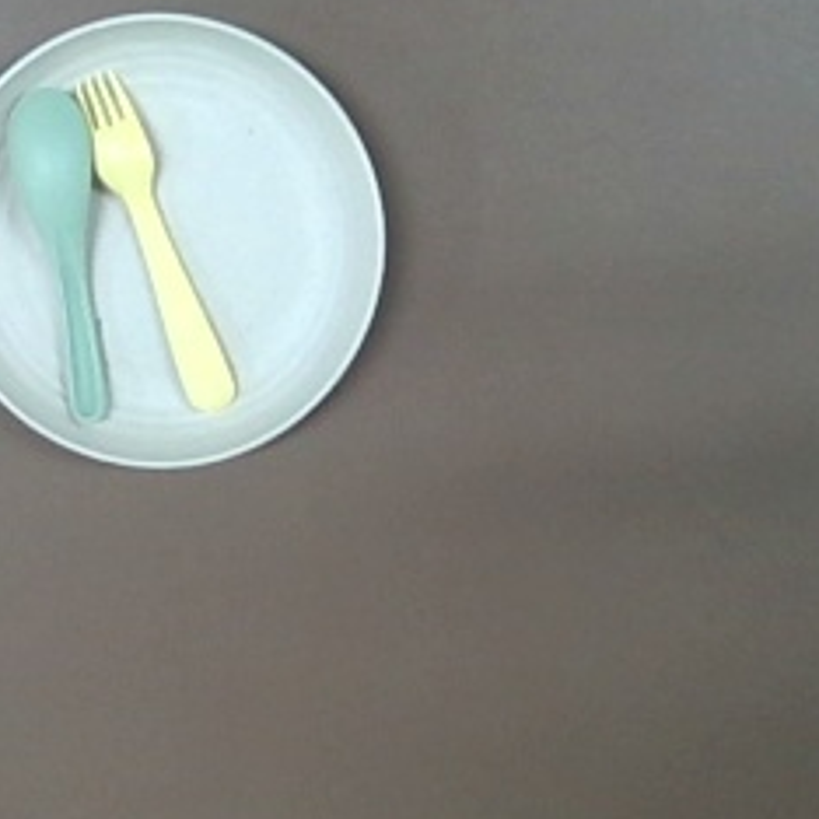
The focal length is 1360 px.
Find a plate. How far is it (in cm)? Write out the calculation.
Location: (292, 197)
Endpoints: (159, 15), (159, 470)
Apparent size = 470 − 15 = 455 px
Actual size ≈ 20.4 cm
Distance = focal length × actual size ÷ apparent size = 1360 × 20.4 ÷ 455 = 61.0 cm
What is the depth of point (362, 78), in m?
0.608
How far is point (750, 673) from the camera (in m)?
0.655
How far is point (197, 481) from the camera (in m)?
0.642
